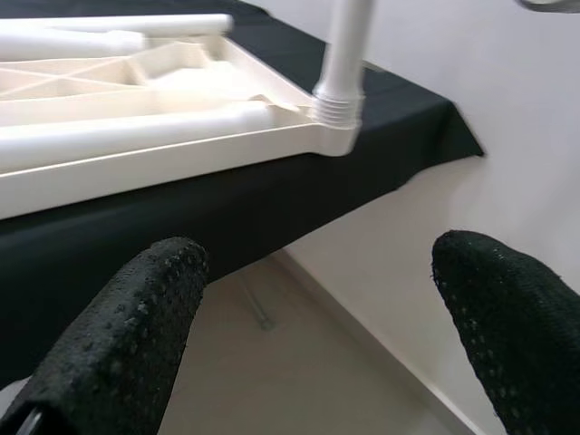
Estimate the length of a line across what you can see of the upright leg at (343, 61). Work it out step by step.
Physical size ≈ 4.1 cm
Endpoints: (324, 59), (363, 64)
Size in the image = √((363 − 324)² + (64 − 59)²) = 39 px
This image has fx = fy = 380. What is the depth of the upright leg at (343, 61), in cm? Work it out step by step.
Distance = focal length × physical size / size in the image = 380 × 4.1 / 39 = 39.9 cm
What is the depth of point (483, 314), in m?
0.079
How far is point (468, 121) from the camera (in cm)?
61.0
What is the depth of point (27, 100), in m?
0.337
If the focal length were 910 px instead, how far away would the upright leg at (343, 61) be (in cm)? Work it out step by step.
Distance = focal length × physical size / size in the image = 910 × 4.1 / 39 = 95.7 cm
